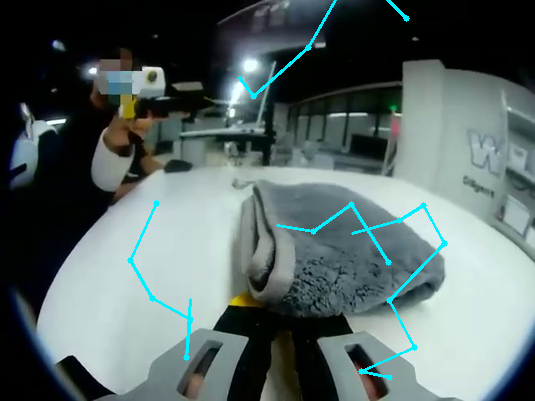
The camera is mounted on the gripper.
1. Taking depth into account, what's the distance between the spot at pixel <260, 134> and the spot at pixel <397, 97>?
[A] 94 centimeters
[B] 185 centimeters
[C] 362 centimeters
C
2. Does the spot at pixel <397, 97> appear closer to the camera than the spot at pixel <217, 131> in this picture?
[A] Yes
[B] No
B
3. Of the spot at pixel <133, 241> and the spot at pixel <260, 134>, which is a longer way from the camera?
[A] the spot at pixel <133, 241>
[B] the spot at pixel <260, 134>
B
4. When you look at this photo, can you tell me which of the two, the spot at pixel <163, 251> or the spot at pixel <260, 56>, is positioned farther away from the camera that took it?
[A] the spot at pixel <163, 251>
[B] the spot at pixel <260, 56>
B
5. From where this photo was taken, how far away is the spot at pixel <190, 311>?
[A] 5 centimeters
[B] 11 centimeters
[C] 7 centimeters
B
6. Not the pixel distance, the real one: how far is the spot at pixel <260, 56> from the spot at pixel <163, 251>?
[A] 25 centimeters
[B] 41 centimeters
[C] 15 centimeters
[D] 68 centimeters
D
